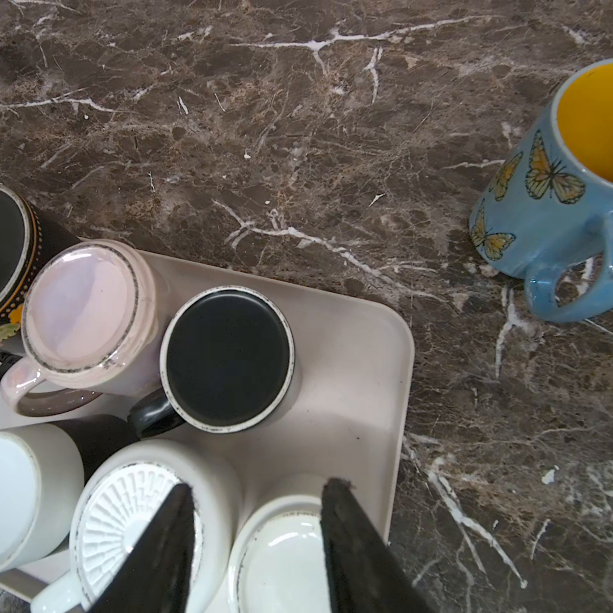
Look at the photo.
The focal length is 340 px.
[request] The camera is staying still. Which way should the white mug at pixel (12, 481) move so it's centred from side to side in the photo?
[reply] right
[request] State whether the white mug lies to the right or left of the tray at pixel (338, 432) as seen in the image.
[reply] left
[request] Advancing 0.1 meters: do the gripper fingertips pass the white mug? (Y/N)
[reply] Y
